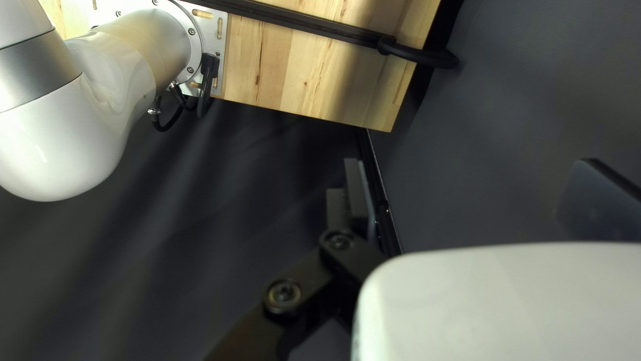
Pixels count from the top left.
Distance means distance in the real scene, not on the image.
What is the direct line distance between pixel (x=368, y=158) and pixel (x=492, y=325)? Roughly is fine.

Approx. 81cm.

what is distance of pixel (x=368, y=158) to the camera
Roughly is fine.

Approx. 86cm.

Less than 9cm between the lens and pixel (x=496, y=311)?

Yes.

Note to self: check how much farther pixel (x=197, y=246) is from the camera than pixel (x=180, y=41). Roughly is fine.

Approx. 15cm.

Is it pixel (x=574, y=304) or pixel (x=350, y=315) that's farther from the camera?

Pixel (x=350, y=315).

